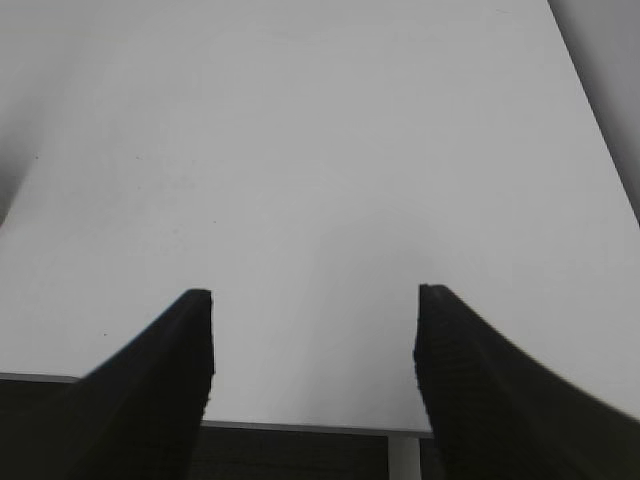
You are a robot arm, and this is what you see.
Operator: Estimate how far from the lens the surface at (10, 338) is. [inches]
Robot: Looking through the camera, the surface at (10, 338) is about 14.4 in away.
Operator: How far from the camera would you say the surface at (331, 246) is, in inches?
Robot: The distance from the camera to the surface at (331, 246) is 16.2 in.
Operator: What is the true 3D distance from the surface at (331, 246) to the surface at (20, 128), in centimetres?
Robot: The surface at (20, 128) lies at a distance from the surface at (331, 246) of about 33.4 cm.
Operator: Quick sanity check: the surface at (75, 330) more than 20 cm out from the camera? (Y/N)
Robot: Y
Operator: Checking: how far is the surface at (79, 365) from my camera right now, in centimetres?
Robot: The surface at (79, 365) appears at a camera distance of 35.4 cm.
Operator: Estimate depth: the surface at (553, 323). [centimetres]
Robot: From where the picture was taken, the surface at (553, 323) is about 37.2 cm away.
